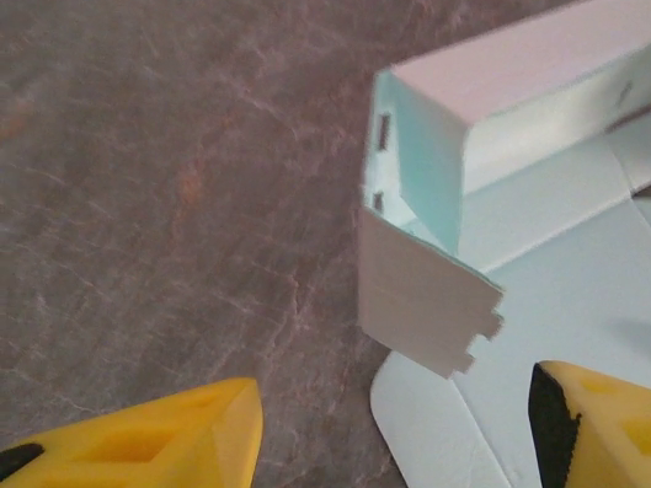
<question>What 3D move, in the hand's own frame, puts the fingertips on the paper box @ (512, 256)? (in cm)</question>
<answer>Shift 6.1 cm right, 5.9 cm down and 14.6 cm forward.</answer>
